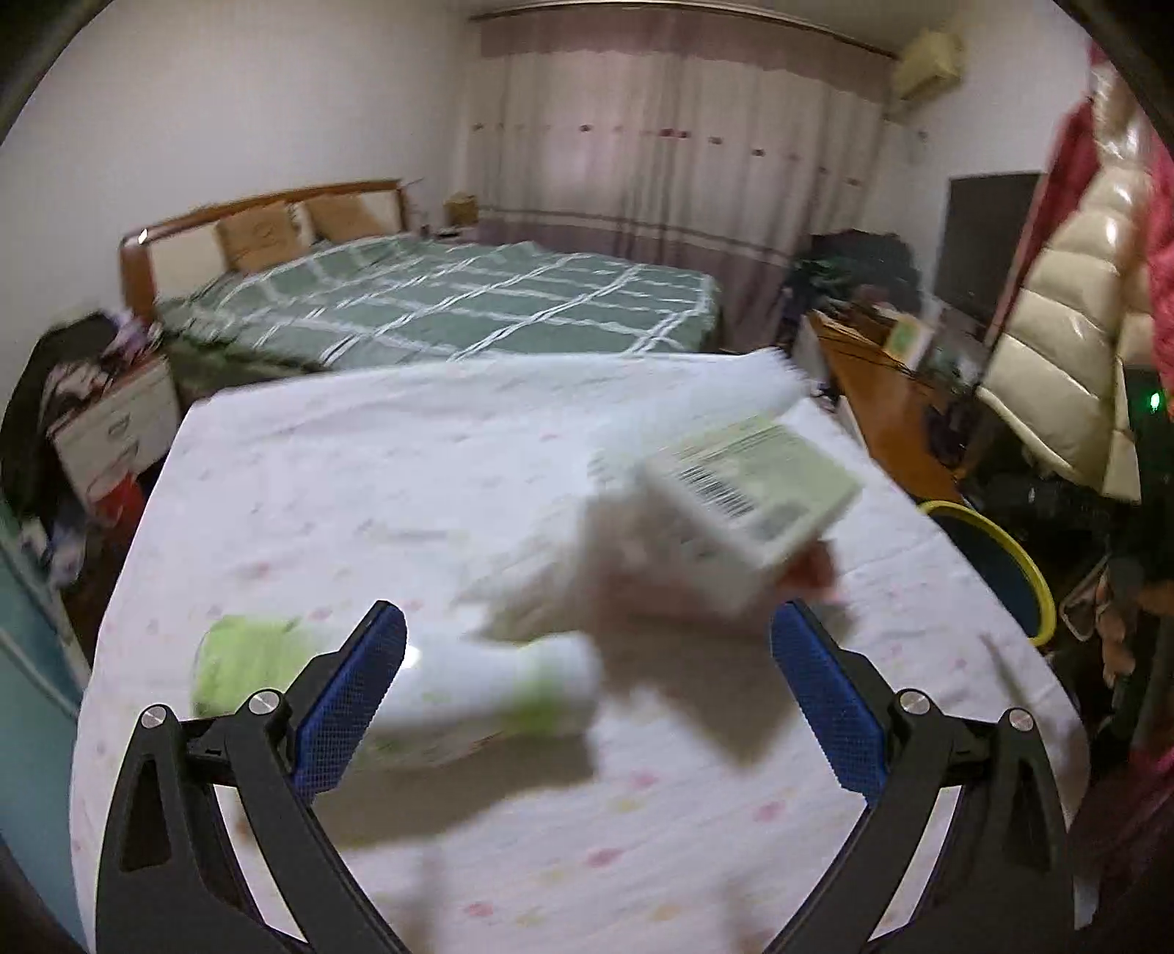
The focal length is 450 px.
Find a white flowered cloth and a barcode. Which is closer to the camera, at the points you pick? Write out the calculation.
White flowered cloth: pixel (687, 826), depth ≈ 13.1 cm
Barcode: pixel (706, 485), depth ≈ 17.7 cm
Depths: 13.1 < 17.7
Answer: white flowered cloth
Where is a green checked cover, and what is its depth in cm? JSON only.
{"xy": [389, 299], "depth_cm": 129.7}
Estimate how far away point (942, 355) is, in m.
1.315
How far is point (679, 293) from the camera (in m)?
1.596
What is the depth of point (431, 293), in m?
1.352
